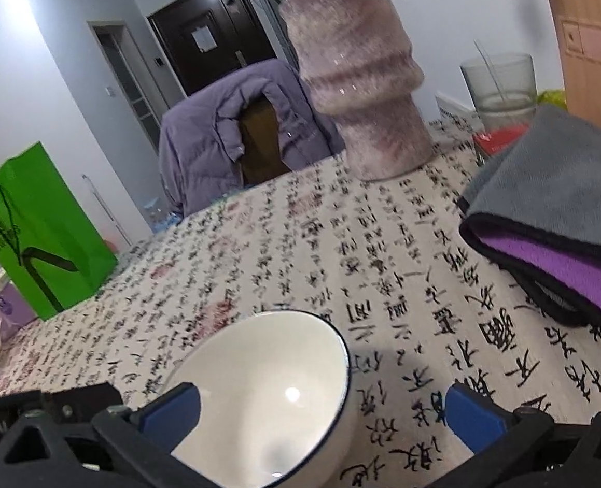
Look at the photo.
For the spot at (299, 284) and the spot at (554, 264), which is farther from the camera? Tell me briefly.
The spot at (299, 284) is further.

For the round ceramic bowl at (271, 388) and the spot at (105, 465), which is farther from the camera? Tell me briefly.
The round ceramic bowl at (271, 388) is further.

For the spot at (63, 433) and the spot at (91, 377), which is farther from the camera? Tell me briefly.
The spot at (91, 377) is further.

